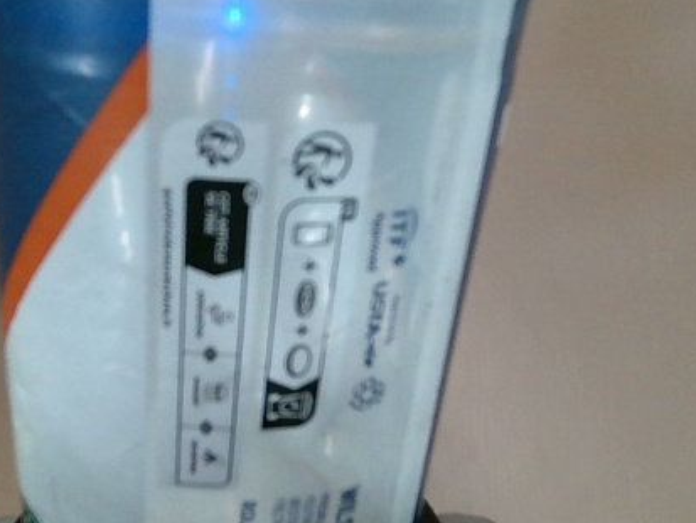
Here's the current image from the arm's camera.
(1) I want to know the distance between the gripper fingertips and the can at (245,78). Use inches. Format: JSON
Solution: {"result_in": 4.6}
